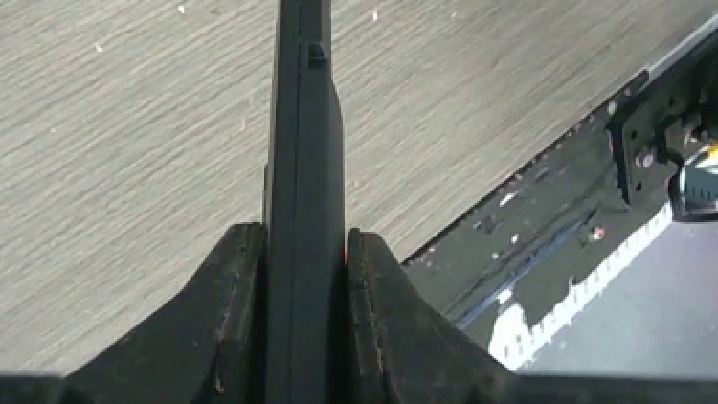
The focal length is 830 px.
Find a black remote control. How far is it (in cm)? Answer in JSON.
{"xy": [303, 62], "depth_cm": 14.6}
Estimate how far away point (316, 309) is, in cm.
10.9
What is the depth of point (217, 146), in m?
0.333
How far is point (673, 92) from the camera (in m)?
0.514
